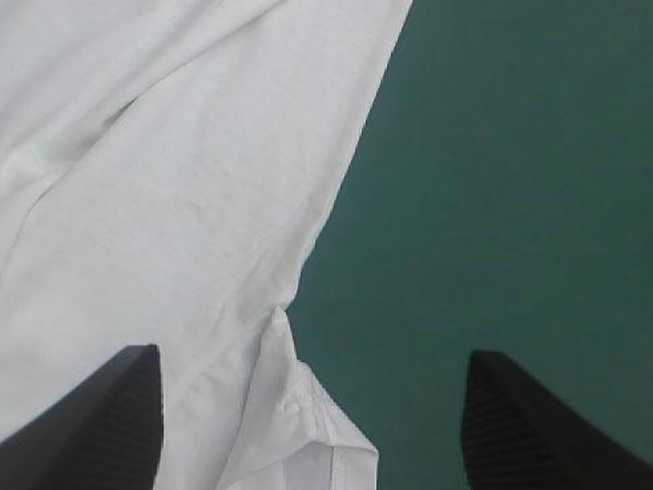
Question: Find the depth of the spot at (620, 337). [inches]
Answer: Looks like 14.9 inches.

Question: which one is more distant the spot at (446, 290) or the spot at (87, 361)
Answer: It's the spot at (446, 290).

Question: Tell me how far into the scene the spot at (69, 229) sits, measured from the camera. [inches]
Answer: 12.3 inches, roughly.

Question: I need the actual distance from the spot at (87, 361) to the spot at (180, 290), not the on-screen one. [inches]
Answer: About 2.1 inches, straight-line.

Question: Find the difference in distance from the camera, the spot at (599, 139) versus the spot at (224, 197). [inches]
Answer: My estimate is 2.2 inches.

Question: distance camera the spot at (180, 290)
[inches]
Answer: It's 12.7 inches away.

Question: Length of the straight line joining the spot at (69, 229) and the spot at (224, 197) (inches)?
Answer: It comes to 3.0 inches.

